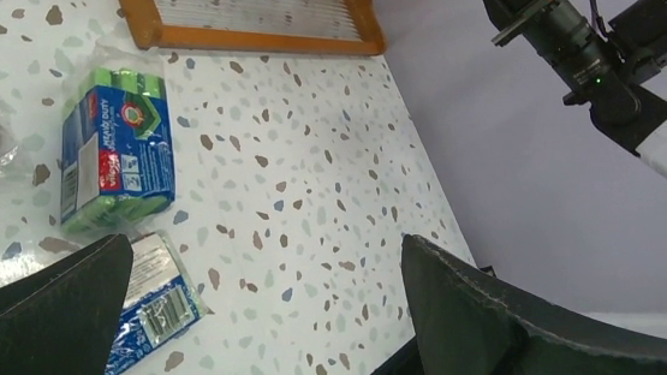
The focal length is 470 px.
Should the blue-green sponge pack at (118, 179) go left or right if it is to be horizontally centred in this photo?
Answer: right
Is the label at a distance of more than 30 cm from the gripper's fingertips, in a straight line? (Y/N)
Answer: N
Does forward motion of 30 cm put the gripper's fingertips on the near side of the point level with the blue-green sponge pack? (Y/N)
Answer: N
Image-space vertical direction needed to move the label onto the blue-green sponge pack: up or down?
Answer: up
